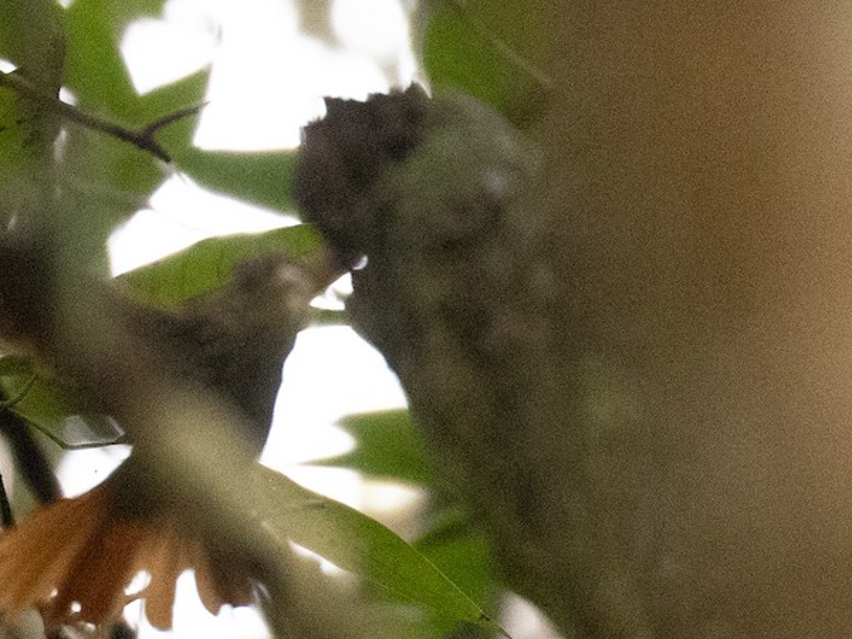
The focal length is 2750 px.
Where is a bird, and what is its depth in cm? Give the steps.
Position in the image: (129, 499)
Endpoints: (78, 621), (243, 260)
Size in pixels = √((243 − 78)² + (621 − 260)²) = 397 px
Actual size ≈ 16.6 cm
Depth = focal length × actual size / size in pixels = 2750 × 16.6 / 397 = 115.0 cm
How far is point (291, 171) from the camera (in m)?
1.327
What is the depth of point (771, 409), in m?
0.822
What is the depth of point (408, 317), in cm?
128.1
